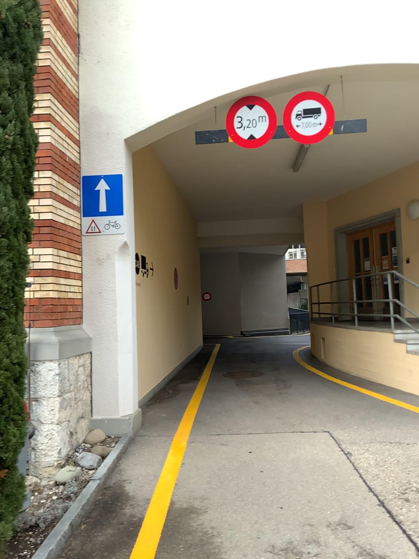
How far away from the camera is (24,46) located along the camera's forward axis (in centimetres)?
274

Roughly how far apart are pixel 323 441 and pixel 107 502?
7.25ft

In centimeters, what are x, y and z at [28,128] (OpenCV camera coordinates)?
(-108, -86, 276)

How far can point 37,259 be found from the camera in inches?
177

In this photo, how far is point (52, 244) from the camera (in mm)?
4594

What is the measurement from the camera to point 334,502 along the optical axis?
11.2ft

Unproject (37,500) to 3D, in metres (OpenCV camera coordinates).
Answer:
(-1.29, 1.70, 3.48)

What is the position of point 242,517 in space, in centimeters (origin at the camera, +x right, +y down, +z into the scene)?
(24, 171, 325)

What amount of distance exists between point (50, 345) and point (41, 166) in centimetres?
174

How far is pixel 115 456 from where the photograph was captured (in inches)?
174

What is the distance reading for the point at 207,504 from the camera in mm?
3461

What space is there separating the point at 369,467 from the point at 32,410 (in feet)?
9.97

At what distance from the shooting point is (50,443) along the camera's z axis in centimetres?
432

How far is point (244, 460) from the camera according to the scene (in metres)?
4.23

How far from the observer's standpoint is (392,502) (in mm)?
3379
